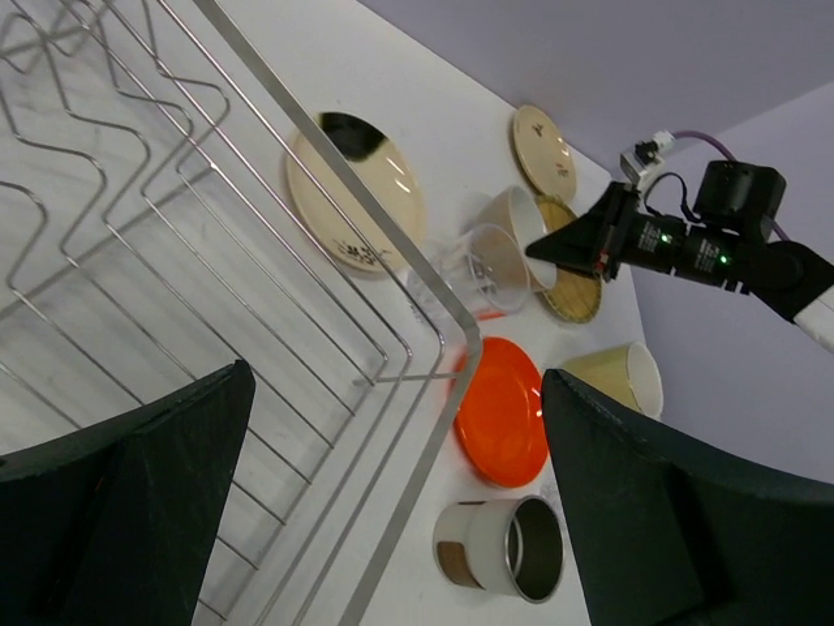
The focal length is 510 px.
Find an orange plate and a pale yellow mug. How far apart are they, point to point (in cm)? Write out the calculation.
Orange plate: pixel (499, 427), depth ≈ 51.7 cm
Pale yellow mug: pixel (623, 372), depth ≈ 51.7 cm
Offset across the image ≈ 13.8 cm
Depth offset = 51.7 − 51.7 = 0.0 cm
Distance = √(offset across the image² + depth offset²) = √(13.8² + 0.0²) = 13.8 cm
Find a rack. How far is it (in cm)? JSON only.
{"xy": [160, 261], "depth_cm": 33.5}
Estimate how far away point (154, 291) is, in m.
0.327
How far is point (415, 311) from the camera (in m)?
0.486
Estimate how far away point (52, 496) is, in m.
0.069
